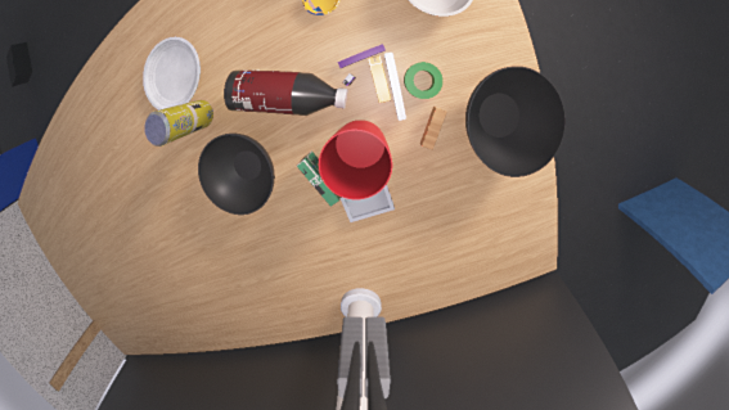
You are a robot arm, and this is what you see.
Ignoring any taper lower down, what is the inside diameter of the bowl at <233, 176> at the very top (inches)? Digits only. 5.4
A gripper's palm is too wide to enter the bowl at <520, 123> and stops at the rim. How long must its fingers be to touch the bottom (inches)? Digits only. 3.0
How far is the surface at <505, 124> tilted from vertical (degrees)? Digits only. 90
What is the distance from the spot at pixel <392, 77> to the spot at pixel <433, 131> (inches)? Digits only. 4.1
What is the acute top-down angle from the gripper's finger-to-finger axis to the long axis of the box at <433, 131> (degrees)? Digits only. 74
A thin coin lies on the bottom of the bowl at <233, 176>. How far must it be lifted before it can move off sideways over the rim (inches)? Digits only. 2.3
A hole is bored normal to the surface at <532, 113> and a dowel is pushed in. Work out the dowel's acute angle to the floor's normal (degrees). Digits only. 49
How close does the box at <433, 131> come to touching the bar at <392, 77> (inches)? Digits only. 1.5
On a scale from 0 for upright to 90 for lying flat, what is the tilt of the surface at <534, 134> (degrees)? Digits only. 37
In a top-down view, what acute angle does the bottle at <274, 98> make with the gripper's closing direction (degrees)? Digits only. 8
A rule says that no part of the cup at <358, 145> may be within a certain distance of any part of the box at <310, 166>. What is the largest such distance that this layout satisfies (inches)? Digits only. 1.1
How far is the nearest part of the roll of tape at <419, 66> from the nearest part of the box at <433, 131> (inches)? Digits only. 0.6
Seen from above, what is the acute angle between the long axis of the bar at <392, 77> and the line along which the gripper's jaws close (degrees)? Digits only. 77
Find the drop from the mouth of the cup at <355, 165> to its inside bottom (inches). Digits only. 4.6
